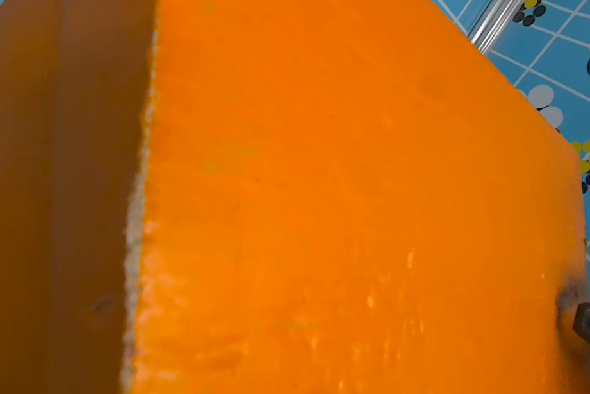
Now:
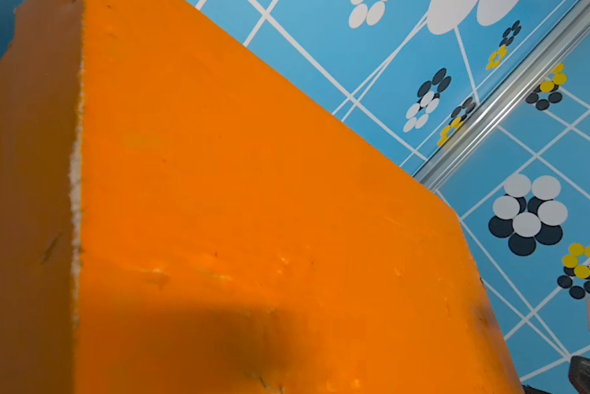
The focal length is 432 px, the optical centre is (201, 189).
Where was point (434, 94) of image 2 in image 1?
hidden
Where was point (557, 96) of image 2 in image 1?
[541, 9]
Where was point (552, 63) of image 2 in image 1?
out of view
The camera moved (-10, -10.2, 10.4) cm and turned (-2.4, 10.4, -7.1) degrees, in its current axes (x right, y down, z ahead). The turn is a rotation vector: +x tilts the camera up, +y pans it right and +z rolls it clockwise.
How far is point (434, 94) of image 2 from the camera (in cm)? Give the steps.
Same point in image 1: hidden, so can't triangulate
Depth by eye ≈ 60.8 cm
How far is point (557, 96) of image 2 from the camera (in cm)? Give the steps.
Same point in image 1: (541, 9)
Lens distortion: small, but non-square pixels can throw off triangulation
Depth by eye ≈ 63.6 cm
